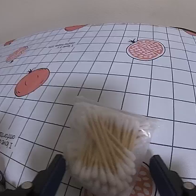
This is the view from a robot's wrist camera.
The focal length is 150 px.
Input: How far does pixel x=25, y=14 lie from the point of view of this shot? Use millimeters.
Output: 425
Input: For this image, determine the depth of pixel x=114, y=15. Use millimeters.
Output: 363
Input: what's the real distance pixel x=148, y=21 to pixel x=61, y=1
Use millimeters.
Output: 264
